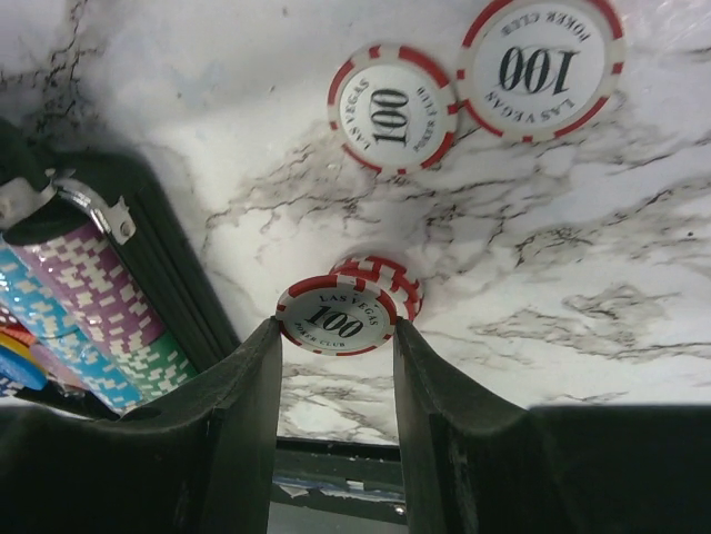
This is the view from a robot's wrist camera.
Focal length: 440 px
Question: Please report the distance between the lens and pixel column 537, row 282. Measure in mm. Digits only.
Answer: 162

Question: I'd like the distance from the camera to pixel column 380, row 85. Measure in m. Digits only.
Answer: 0.126

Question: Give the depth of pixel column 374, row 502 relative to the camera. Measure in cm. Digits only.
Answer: 38.2

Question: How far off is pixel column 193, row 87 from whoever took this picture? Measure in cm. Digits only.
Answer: 14.7

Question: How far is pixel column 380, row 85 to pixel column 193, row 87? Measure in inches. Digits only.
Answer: 2.6

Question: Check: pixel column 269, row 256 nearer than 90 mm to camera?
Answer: No.

